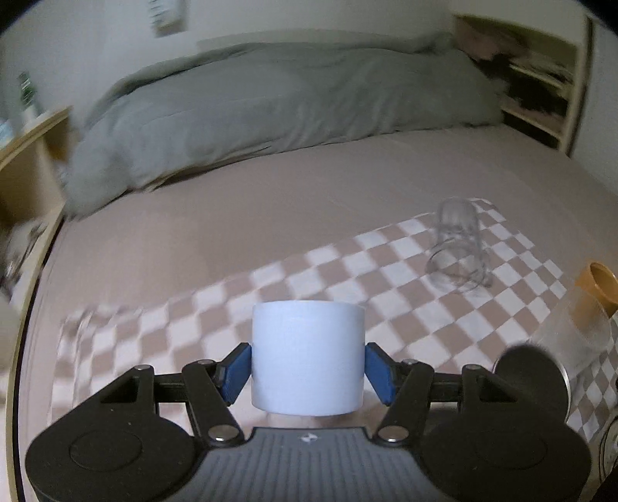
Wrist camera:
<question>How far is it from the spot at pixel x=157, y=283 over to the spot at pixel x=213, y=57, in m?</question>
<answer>~0.896 m</answer>
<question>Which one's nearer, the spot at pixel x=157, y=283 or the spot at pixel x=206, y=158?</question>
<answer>the spot at pixel x=157, y=283</answer>
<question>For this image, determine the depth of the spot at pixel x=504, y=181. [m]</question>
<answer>~0.709 m</answer>
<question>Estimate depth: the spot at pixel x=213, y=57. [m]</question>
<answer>~0.790 m</answer>
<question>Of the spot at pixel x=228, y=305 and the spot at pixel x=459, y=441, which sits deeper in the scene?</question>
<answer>the spot at pixel x=228, y=305</answer>
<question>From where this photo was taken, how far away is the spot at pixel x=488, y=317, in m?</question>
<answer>~0.316 m</answer>
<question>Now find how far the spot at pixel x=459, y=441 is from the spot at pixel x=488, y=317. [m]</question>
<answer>~0.329 m</answer>
